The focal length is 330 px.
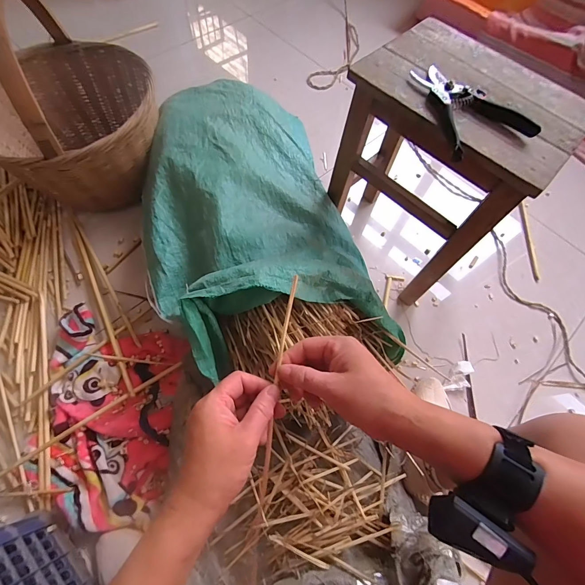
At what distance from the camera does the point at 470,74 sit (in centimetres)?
56.7

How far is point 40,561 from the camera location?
539 mm

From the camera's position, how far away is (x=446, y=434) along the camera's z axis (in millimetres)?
257

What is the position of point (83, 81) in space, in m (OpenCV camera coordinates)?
(-0.582, -0.585, 0.917)

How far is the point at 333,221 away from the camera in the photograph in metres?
0.74

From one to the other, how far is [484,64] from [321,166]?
1.807ft

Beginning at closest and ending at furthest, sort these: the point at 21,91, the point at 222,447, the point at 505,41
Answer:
the point at 222,447
the point at 21,91
the point at 505,41

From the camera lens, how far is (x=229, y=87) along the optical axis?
851mm

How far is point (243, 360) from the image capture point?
62.3cm

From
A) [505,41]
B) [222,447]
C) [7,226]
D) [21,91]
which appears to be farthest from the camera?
[505,41]

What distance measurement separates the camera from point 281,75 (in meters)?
1.33

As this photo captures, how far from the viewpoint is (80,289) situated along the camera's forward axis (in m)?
0.81

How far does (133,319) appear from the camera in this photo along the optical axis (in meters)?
0.77

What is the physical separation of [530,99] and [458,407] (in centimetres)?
62.4

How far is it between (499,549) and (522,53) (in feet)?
5.30

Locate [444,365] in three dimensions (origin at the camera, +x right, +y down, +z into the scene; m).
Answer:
(0.370, 0.177, 0.804)

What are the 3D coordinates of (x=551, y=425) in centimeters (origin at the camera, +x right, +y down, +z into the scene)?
(27.0, 13.8, 34.4)

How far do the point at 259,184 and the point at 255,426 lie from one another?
1.813 feet

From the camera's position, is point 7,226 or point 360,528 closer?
point 360,528

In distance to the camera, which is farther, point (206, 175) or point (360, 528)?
point (206, 175)

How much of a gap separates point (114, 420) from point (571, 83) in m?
1.86

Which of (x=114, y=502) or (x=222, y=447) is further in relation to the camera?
(x=114, y=502)

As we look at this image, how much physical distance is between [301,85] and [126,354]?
1131 millimetres
